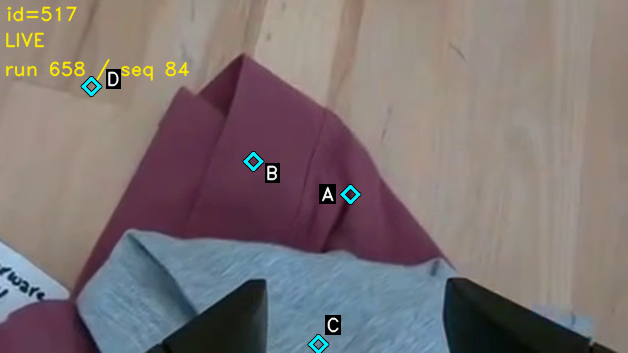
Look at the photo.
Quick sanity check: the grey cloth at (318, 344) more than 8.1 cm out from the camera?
Yes

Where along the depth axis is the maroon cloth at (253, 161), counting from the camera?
21.7 cm

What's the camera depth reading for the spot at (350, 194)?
22.8 cm

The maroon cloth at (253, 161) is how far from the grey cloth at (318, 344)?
8.5 cm

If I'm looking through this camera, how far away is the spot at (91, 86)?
22.1 cm

